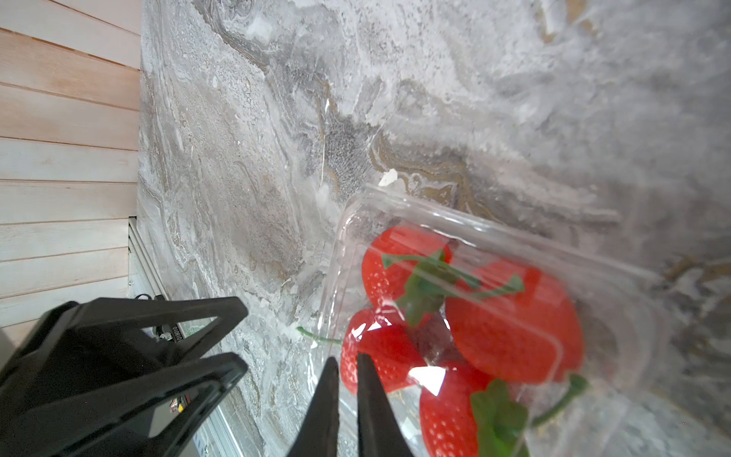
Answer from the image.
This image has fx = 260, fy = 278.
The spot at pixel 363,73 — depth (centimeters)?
That's 14.1 centimeters.
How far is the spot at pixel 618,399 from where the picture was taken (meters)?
0.088 meters.
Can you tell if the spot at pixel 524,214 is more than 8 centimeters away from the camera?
yes
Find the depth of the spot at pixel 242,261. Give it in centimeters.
24.7 centimeters from the camera.
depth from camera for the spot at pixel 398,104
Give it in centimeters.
Looks like 13.0 centimeters.
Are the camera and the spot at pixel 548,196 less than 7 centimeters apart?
no
